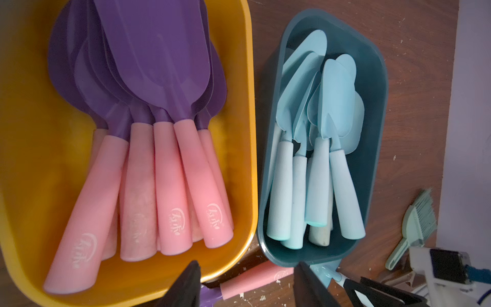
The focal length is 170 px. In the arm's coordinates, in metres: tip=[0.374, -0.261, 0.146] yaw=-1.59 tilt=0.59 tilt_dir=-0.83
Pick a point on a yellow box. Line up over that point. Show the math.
Yellow box: pixel (45, 130)
Where the gripper would land: (217, 219)
Offset right in the picture ≈ -0.117 m
Offset up in the picture ≈ 0.069 m
Picture right, in the arm's axes = (cos(yaw), sin(yaw)) = (cos(-1.59), sin(-1.59)) = (-0.019, -1.000)
Picture up, in the arm's axes = (-sin(yaw), cos(yaw)) = (1.000, -0.019)
Move = offset right × picture right + offset up × picture up = -0.117 × (-0.019, -1.000) + 0.069 × (1.000, -0.019) = (0.071, 0.116) m
Target = tip + move = (0.374, -0.261) + (0.071, 0.116) = (0.445, -0.145) m
Length of the move = √(0.071² + 0.116²) = 0.136 m
Lined up already (within 0.02 m)? 0.136 ≥ 0.02, so no
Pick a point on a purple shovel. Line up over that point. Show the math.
Purple shovel: pixel (162, 68)
Where the gripper would land: (217, 219)
Offset right in the picture ≈ -0.036 m
Offset up in the picture ≈ 0.113 m
Picture right, in the arm's axes = (cos(yaw), sin(yaw)) = (cos(-1.59), sin(-1.59)) = (-0.019, -1.000)
Picture up, in the arm's axes = (-sin(yaw), cos(yaw)) = (1.000, -0.019)
Move = offset right × picture right + offset up × picture up = -0.036 × (-0.019, -1.000) + 0.113 × (1.000, -0.019) = (0.114, 0.034) m
Target = tip + move = (0.374, -0.261) + (0.114, 0.034) = (0.488, -0.227) m
Length of the move = √(0.114² + 0.034²) = 0.119 m
Lined up already (within 0.02 m)? 0.119 ≥ 0.02, so no
